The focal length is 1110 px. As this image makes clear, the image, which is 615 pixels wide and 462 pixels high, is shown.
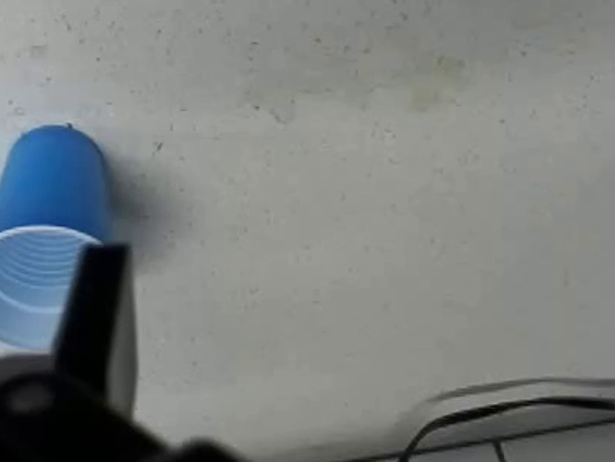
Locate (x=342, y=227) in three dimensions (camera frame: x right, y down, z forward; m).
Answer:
(0.022, -0.003, 0.718)

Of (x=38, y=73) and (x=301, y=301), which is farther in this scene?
(x=301, y=301)

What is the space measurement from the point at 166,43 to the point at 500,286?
292mm

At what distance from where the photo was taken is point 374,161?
691 mm

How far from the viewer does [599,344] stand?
0.813 m

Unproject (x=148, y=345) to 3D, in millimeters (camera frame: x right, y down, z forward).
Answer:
(-110, 78, 763)

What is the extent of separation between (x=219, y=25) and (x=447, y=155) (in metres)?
0.170

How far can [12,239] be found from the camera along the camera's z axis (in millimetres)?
591

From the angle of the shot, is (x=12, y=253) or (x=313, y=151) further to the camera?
(x=313, y=151)

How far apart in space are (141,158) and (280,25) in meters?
0.120

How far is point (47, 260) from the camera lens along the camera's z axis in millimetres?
603

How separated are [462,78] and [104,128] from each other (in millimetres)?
213

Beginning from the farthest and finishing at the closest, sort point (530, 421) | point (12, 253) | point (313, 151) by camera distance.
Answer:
point (530, 421) > point (313, 151) > point (12, 253)

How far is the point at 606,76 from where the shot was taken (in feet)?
2.202

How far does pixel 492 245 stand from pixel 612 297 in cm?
10.3

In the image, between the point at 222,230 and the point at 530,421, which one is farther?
the point at 530,421

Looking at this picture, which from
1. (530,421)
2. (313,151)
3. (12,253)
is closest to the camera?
(12,253)

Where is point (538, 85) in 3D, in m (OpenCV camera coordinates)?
(0.136, -0.087, 0.670)

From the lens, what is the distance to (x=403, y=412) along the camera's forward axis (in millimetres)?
836

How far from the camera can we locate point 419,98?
665mm

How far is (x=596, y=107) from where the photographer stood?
68.4cm

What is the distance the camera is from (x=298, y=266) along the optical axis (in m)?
0.736

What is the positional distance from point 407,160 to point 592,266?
163 millimetres
